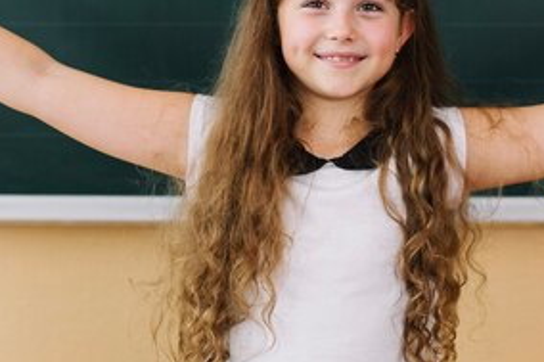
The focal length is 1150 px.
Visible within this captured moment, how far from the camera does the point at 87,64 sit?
198cm

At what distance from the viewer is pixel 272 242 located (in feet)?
4.63

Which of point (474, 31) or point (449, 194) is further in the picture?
point (474, 31)

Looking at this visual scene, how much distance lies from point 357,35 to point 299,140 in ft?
0.55

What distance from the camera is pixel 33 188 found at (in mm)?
2025

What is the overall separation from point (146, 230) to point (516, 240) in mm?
658

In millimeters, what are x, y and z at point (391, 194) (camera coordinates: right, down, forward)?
(147, 16, 1416)

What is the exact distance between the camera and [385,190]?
4.61 ft

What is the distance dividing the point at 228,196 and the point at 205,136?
9cm

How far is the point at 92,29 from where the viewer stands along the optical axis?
6.48 ft

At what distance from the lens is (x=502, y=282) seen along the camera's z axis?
2.07 metres

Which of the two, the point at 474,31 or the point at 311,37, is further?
the point at 474,31

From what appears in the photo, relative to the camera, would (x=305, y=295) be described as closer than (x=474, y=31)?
Yes

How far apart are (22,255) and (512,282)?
88cm

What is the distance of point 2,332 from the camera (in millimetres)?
2122

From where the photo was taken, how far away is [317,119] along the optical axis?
4.87 ft

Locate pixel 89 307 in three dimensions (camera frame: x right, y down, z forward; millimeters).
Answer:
(-329, 227, 2106)

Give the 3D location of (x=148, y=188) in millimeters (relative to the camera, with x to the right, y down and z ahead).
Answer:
(-216, 13, 2032)

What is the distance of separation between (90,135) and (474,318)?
896mm

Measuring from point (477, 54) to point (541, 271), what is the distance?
0.41 m

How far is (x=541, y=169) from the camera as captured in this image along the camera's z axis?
1.48 metres
